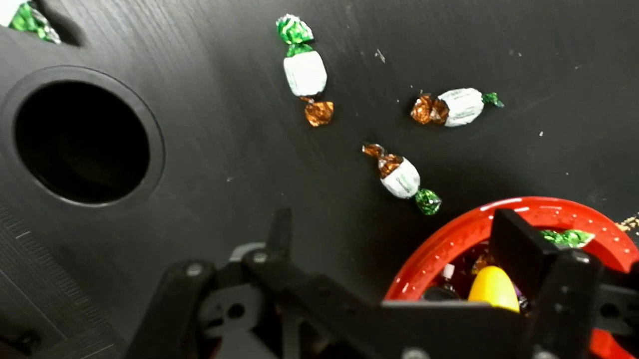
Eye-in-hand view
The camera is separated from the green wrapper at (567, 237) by 21.0 cm.
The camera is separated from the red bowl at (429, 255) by 19.9 cm.
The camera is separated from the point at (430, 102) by 21.8 cm.
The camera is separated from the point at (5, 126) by 20.8 cm.
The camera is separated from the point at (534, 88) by 22.8 cm.
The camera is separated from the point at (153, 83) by 20.7 cm.
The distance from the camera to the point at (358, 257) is 25.8 cm.
